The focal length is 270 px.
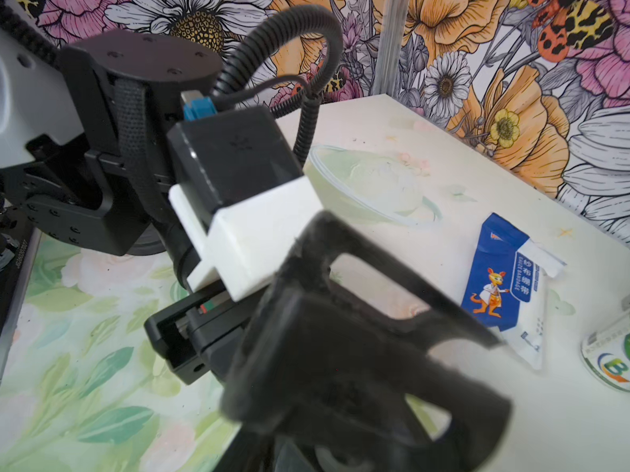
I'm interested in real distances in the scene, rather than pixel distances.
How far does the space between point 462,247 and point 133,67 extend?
14.24 inches

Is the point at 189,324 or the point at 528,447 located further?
the point at 528,447

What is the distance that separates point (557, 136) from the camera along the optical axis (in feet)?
1.377

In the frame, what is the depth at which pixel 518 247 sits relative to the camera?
11.73 inches

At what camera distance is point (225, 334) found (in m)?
0.123

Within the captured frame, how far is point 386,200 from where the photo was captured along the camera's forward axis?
41.2 centimetres

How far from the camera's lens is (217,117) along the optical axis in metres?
0.079

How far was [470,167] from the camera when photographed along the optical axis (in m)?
0.472

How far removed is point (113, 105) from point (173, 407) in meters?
0.213

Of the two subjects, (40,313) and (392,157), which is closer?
(40,313)

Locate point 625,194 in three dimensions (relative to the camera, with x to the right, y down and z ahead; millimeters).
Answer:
(451, -56, 366)

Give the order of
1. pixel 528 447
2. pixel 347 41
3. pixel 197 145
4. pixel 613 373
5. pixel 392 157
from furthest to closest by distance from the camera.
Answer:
1. pixel 347 41
2. pixel 392 157
3. pixel 613 373
4. pixel 528 447
5. pixel 197 145

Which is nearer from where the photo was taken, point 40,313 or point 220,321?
point 220,321

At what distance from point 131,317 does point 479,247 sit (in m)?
0.386

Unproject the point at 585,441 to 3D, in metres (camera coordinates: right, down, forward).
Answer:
(0.222, 0.157, 0.200)

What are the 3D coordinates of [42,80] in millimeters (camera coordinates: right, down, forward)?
(-148, -79, 159)

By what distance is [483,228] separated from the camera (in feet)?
1.046

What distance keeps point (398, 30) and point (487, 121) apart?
31.3 cm

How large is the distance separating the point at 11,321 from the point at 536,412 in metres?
0.502

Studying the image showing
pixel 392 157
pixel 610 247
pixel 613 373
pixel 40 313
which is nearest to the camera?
pixel 613 373

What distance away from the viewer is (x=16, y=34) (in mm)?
147

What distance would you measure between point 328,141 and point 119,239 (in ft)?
1.375

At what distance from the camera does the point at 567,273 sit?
0.315m
